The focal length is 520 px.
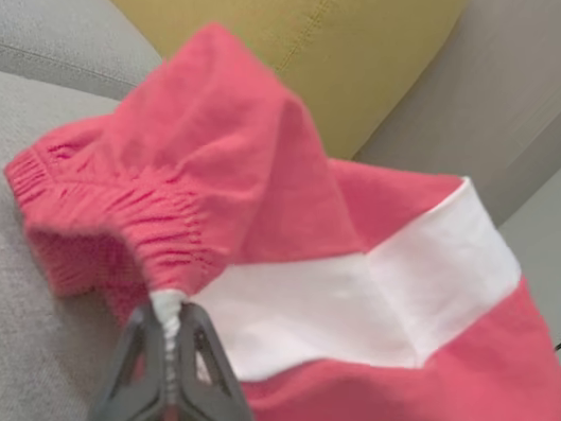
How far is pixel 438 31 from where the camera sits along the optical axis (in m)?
0.81

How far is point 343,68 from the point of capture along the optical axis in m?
0.75

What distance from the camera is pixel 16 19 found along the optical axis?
1.577ft

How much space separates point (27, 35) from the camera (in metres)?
0.48

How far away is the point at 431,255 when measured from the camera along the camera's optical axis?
0.17 meters

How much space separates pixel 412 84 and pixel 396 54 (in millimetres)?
82

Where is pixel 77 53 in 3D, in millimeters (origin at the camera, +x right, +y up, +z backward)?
(-208, 164, -530)

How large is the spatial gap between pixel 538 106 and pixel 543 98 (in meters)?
0.01

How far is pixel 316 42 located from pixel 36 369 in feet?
2.04

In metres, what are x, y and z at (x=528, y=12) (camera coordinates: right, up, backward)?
(0.331, 0.267, -0.824)

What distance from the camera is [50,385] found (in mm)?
130

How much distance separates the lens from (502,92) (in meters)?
0.83

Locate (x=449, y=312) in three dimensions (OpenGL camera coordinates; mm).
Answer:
(50, -31, -168)

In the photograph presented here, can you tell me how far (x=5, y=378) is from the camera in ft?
0.40

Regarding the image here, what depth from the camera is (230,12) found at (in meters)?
0.67

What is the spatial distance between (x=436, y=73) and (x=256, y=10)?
342 mm

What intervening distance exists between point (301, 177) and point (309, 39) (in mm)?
556
